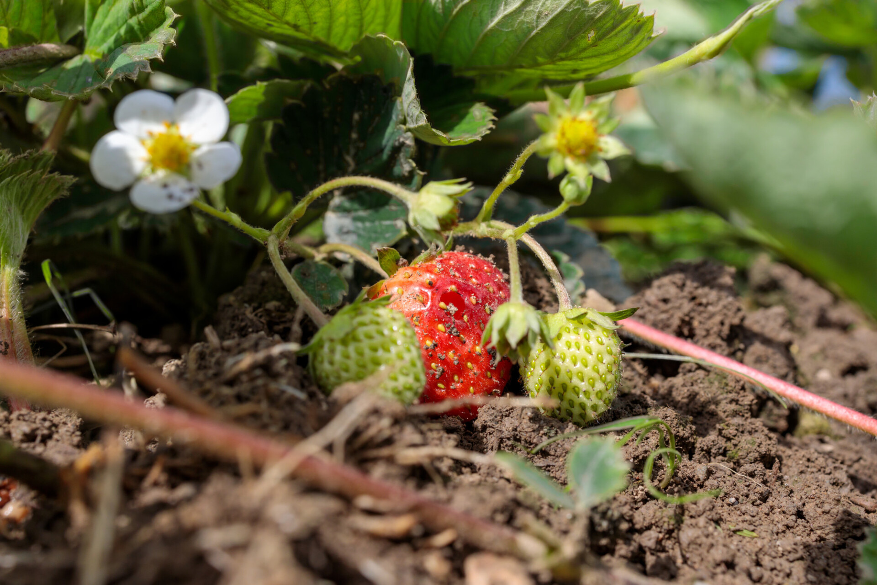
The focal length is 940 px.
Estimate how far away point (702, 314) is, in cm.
25.2
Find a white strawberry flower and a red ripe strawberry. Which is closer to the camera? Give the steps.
White strawberry flower: at (166, 149), depth ≈ 18.4 cm
Red ripe strawberry: at (451, 324), depth ≈ 20.5 cm
Compare the depths: 18.4 < 20.5
Answer: white strawberry flower
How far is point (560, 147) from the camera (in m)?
0.187
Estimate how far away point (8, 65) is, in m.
0.221
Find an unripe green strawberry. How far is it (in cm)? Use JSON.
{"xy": [368, 350], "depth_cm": 18.1}
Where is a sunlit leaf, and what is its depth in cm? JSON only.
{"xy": [416, 116], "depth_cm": 22.0}
